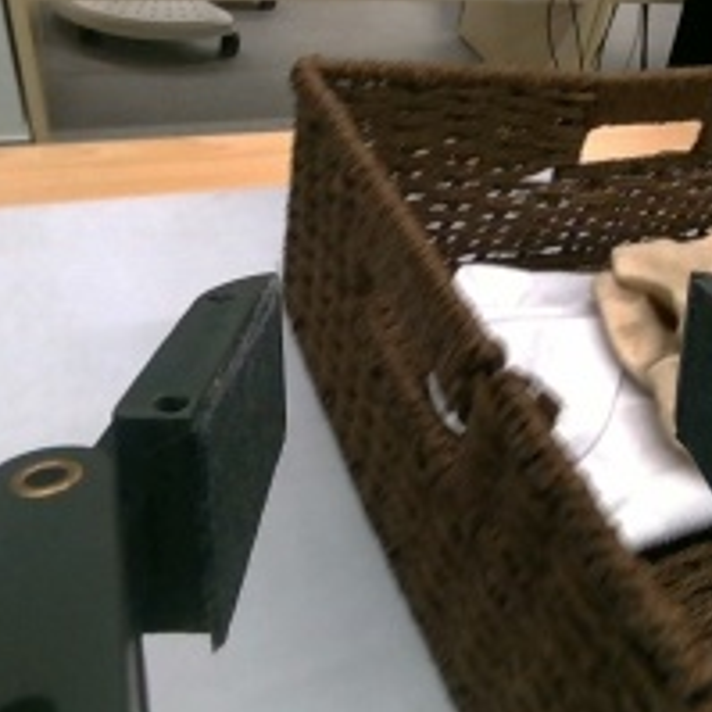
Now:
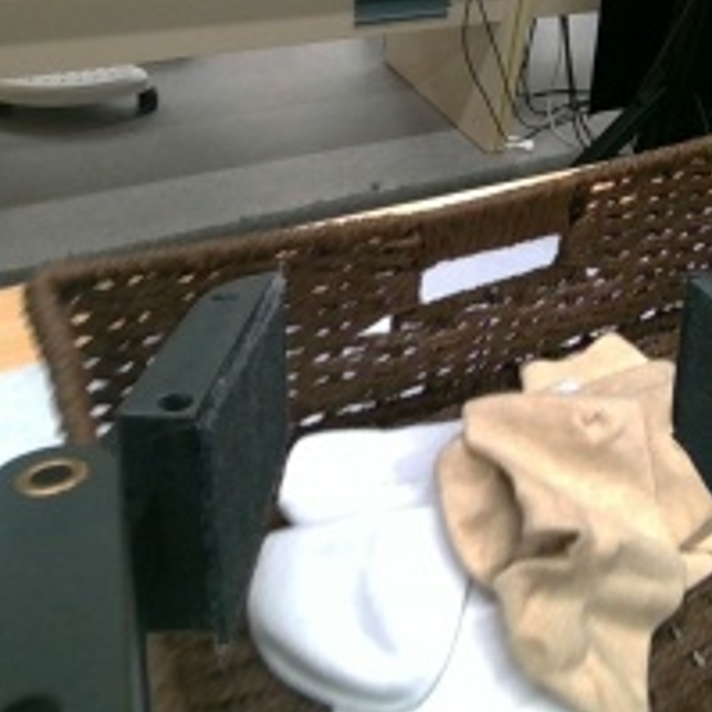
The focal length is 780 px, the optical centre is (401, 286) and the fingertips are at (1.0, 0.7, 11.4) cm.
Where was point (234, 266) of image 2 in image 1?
[446, 89]
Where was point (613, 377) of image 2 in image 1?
out of view
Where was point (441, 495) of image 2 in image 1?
[600, 307]
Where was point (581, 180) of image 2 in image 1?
out of view
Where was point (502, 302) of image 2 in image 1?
[645, 175]
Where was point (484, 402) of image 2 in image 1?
[631, 248]
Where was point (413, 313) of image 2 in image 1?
[572, 169]
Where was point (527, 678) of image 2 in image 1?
[669, 453]
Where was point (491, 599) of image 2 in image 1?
[641, 390]
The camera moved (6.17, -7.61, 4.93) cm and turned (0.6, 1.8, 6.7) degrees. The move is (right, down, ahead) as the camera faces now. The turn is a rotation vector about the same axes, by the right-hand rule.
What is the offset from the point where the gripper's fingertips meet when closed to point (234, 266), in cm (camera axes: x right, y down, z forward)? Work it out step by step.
In image 1: (446, 89)
Lens distortion: small
With the camera's turn undone = (446, 89) rotated by (-0.6, -1.8, -6.7) degrees = (399, 95)
Parallax in y = 95 - 266 = -171 px
Pixels from centre = 95 - 286 = -191 px
Depth = (focal length * move down - pixels from centre * move ahead) / parallax = (780 * (-7.61) - (-191) * 4.93) / (-171) = (-5935.8 - (-941.63)) / (-171) = -4994.17 / (-171) = 29.2 cm
Right of the camera = (x - centre x) * depth / focal length = (234 - 401) * 29.2 / 780 = -6.3 cm
Down from the camera = (y - centre y) * depth / focal length = (266 - 286) * 29.2 / 780 = -0.7 cm
Offset = (right, down, depth) - fingertips = (-6.3, -0.7, 29.2) - (1.0, 0.7, 11.4) = (-7.3, -1.4, 17.8) cm
Between the fingers? no
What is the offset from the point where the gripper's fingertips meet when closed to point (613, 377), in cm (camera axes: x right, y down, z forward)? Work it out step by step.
In image 1: out of view, so can't triangulate
Depth ~ 36.0 cm
Right of the camera = (x - centre x) * depth / focal length = (613 - 401) * 36.0 / 780 = 9.8 cm
Down from the camera = (y - centre y) * depth / focal length = (377 - 286) * 36.0 / 780 = 4.2 cm
Offset = (right, down, depth) - fingertips = (9.8, 4.2, 36.0) - (1.0, 0.7, 11.4) = (8.8, 3.5, 24.6) cm
Between the fingers? no
